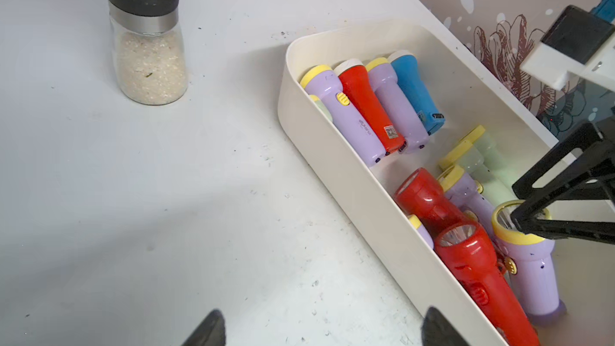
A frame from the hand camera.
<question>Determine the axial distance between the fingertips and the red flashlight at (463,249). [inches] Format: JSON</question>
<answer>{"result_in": 4.9}</answer>
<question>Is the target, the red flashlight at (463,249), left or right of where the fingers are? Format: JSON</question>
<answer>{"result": "right"}</answer>
